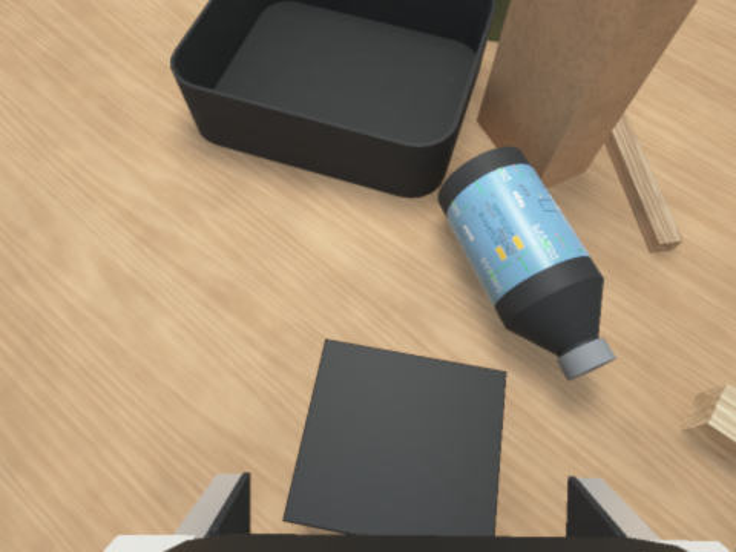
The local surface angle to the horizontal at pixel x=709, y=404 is 89 degrees.
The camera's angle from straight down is 25 degrees.
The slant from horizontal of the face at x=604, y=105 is 90 degrees.
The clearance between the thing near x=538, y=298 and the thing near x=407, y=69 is 0.021 meters.
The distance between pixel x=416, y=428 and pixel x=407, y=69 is 0.319 meters.
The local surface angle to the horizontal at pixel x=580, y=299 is 35 degrees.
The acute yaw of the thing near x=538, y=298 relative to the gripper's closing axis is 67 degrees.
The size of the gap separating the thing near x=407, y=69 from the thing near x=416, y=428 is 0.144 meters.
